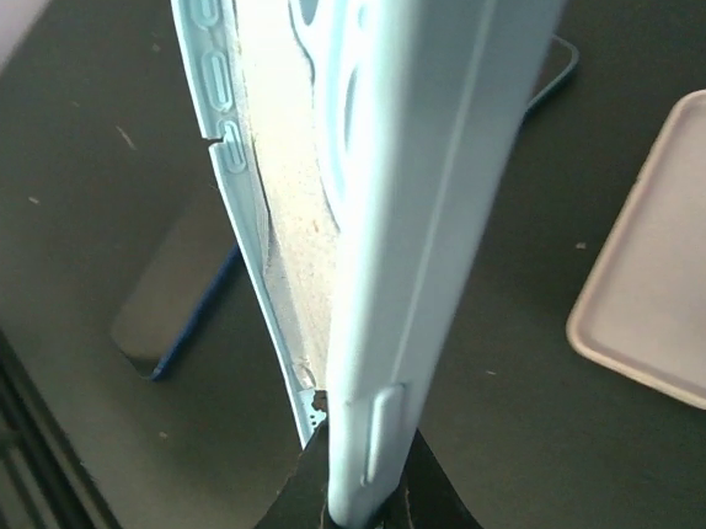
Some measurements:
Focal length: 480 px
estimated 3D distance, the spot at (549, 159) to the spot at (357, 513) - 25.9 centimeters
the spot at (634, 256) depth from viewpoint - 24.2 centimeters
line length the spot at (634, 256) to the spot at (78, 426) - 40.4 centimeters
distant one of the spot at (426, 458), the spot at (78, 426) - The spot at (78, 426)
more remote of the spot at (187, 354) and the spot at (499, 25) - The spot at (187, 354)
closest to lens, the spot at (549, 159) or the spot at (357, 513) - The spot at (357, 513)
